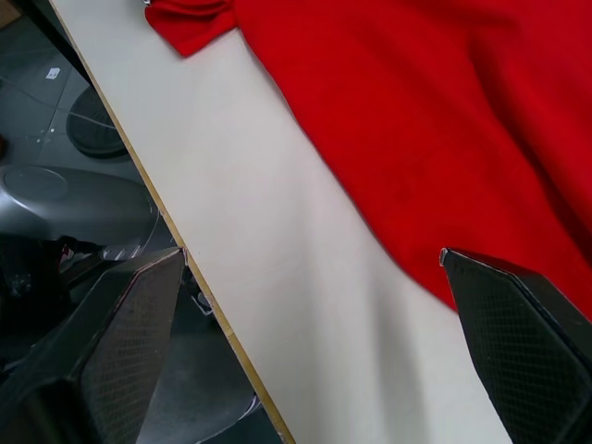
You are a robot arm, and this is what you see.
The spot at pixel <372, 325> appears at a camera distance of 6 inches.
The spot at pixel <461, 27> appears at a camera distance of 8 inches.
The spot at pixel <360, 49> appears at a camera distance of 8 inches.
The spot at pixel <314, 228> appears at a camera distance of 7 inches.
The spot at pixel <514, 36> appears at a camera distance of 7 inches.
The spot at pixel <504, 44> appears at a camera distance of 7 inches.
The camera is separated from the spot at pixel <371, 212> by 7 inches.
